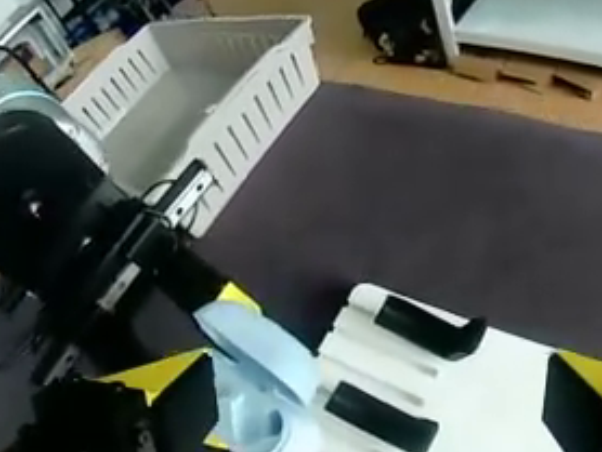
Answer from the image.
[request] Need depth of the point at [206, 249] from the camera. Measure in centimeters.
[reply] 40.5 cm
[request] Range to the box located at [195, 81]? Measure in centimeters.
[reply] 60.2 cm
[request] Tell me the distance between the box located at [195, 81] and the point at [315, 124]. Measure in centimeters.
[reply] 24.6 cm
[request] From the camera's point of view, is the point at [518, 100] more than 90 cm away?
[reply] Yes
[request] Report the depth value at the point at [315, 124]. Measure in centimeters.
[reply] 44.5 cm
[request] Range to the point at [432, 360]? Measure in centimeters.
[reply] 26.1 cm
